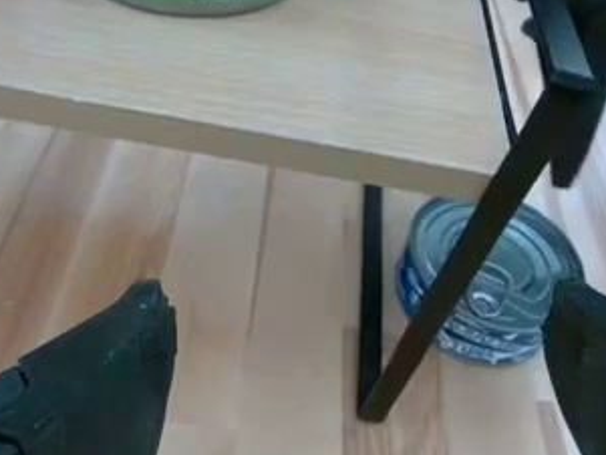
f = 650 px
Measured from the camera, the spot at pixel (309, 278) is thirty-six centimetres away.
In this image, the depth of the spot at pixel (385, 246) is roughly thirty-nine centimetres.
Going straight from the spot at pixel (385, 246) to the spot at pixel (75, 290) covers eighteen centimetres.
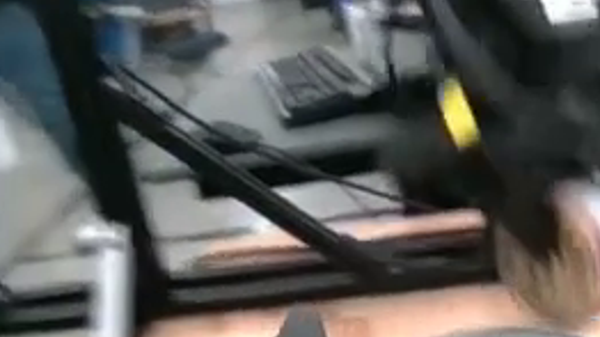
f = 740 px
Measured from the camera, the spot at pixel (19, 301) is eighty-four centimetres away.
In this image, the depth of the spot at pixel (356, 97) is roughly one hundred ten centimetres.
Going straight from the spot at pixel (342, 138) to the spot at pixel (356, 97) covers twelve centimetres.
